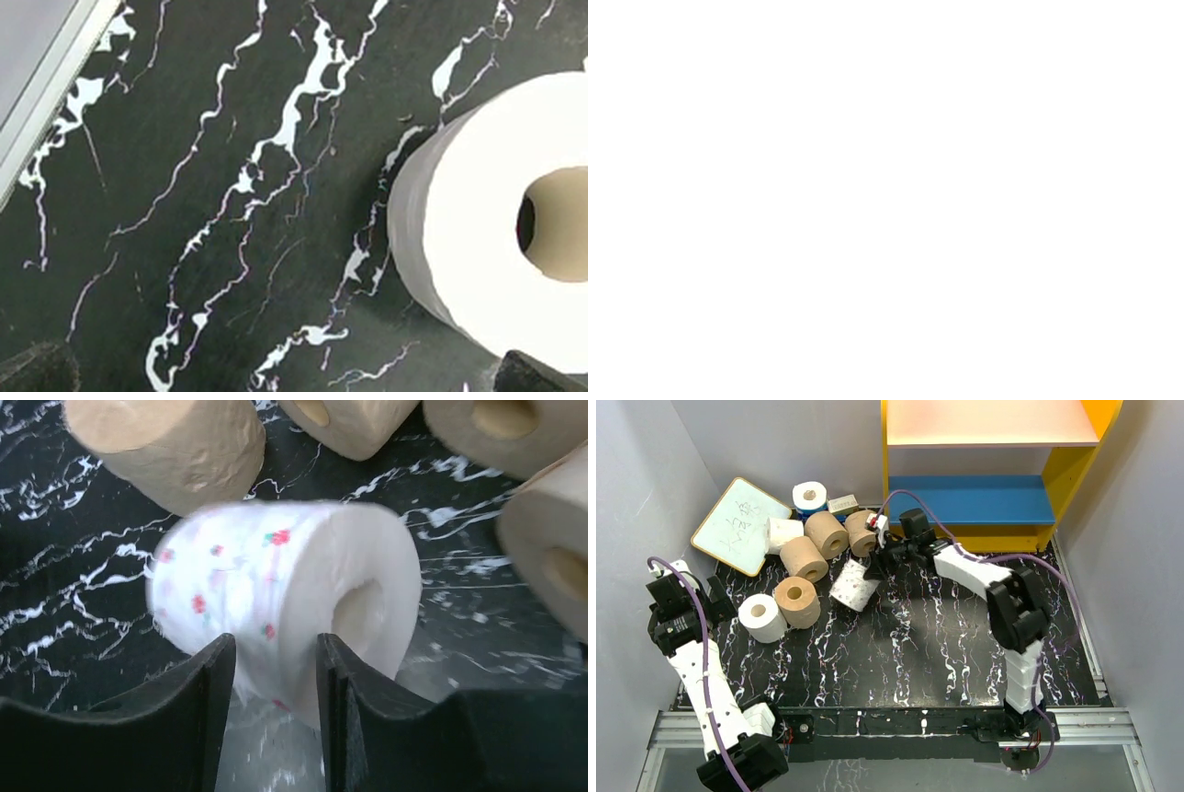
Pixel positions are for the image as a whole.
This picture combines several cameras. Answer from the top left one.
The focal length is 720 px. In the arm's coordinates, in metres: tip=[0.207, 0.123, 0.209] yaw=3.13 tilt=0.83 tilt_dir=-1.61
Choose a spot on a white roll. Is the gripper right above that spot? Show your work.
White roll: pixel (566, 219)
Where the gripper would land: (275, 290)
Gap right in the picture ≈ 0.119 m
Gap up in the picture ≈ 0.033 m
Picture right, in the arm's axes = (cos(yaw), sin(yaw)) = (cos(3.13), sin(3.13)) = (-1.000, 0.012)
Picture up, in the arm's axes = (-sin(yaw), cos(yaw)) = (-0.012, -1.000)
Move = gap right × picture right + gap up × picture up = 0.119 × (-1.000, 0.012) + 0.033 × (-0.012, -1.000) = (-0.119, -0.032) m
Goal = tip + move = (0.207, 0.123) + (-0.119, -0.032) = (0.088, 0.091) m
Length of the move = √((-0.119)² + (-0.032)²) = 0.123 m
Lined up (within 0.02 m)? 0.123 ≥ 0.02, so no
